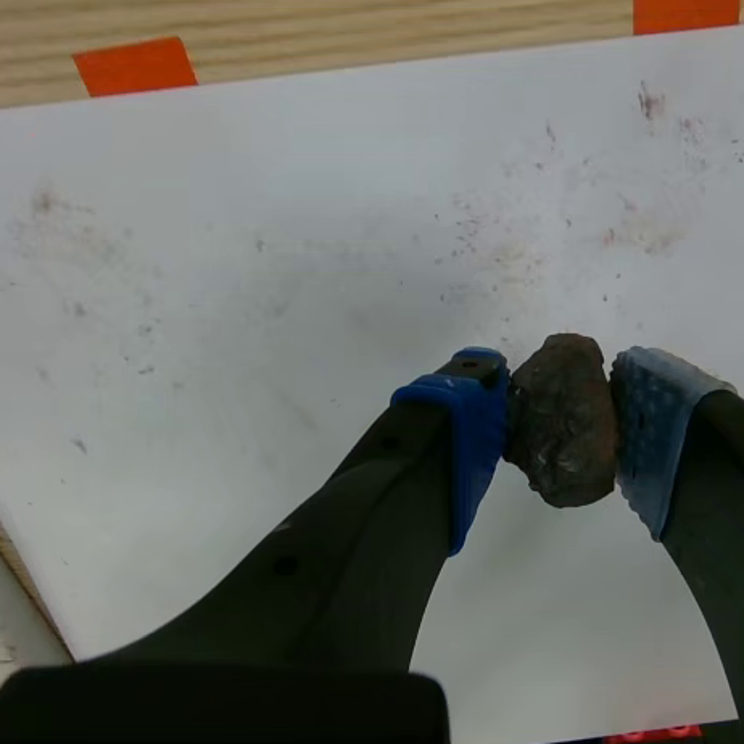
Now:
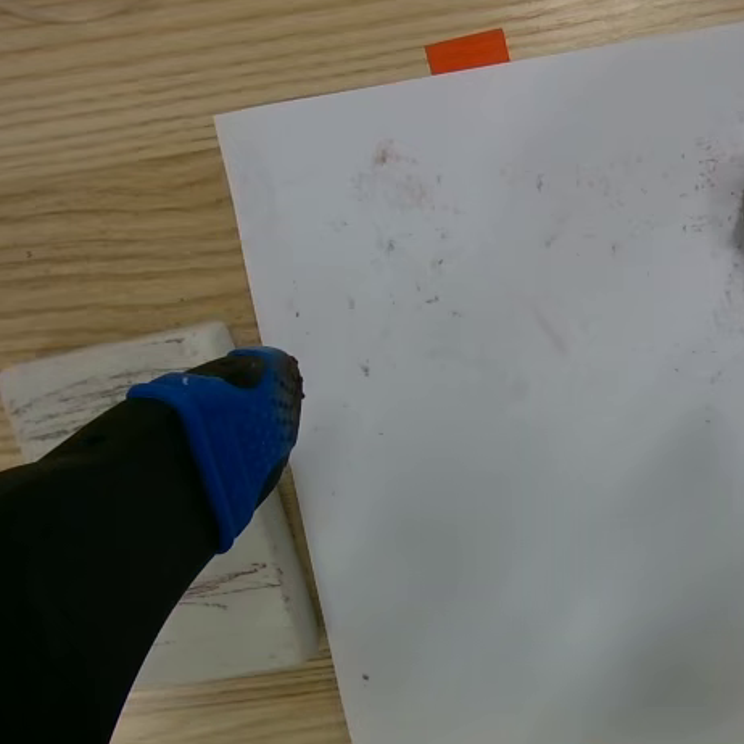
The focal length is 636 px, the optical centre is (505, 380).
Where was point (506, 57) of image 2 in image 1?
[192, 78]
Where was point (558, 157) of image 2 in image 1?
[278, 211]
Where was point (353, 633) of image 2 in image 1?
hidden
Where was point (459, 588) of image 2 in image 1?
hidden
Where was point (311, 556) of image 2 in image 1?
[57, 617]
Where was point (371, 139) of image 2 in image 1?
[23, 179]
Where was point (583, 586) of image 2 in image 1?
hidden
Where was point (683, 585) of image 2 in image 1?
[458, 630]
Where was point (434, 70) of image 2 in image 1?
[91, 90]
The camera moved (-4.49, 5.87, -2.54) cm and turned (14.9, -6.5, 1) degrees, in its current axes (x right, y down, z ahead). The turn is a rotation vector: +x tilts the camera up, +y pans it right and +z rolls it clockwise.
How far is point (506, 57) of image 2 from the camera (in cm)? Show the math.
Match in image 1: (192, 78)
Lens distortion: small
Corrected for the turn = (192, 78) rotated by (-14.9, 6.5, -1) degrees = (295, 275)
Shift in y = 275 - 57 = 218 px
Pixels from centre = 275 - 380 = -105 px
Depth = (focal length · move down - pixels from centre · move ahead) / shift = (636 · 5.87 - (-105) · (-2.54)) / 218 = (3733.32 - 266.7) / 218 = 3466.62 / 218 = 15.9 cm
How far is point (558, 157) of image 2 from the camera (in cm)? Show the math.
Match in image 1: (278, 211)
Lens distortion: small
Corrected for the turn = (278, 211) rotated by (-14.9, 6.5, -1) degrees = (361, 386)
Shift in y = 386 - 157 = 229 px
Pixels from centre = 386 - 380 = 6 px
Depth = (focal length · move down - pixels from centre · move ahead) / shift = (636 · 5.87 - 6 · (-2.54)) / 229 = (3733.32 - (-15.24)) / 229 = 3748.56 / 229 = 16.4 cm
